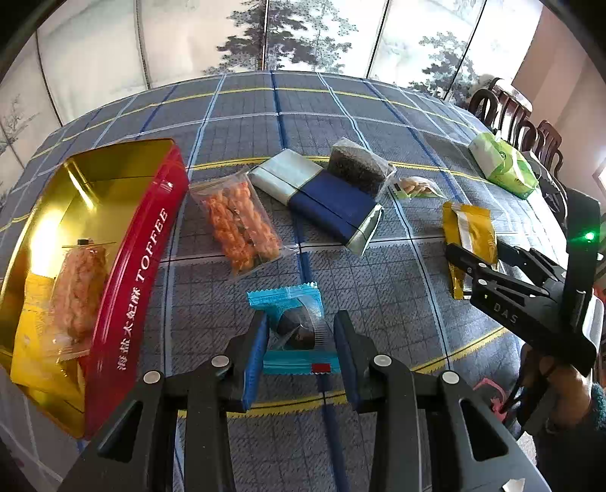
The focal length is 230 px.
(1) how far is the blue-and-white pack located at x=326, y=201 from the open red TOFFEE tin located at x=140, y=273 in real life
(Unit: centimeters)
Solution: ~15.0 cm
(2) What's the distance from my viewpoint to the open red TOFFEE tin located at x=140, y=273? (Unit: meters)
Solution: ~0.130 m
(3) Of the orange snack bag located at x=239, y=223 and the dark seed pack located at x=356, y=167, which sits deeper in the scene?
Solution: The dark seed pack
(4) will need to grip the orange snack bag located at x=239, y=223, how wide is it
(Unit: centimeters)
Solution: ~4.2 cm
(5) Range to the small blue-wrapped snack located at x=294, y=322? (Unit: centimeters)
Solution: ~11.2 cm
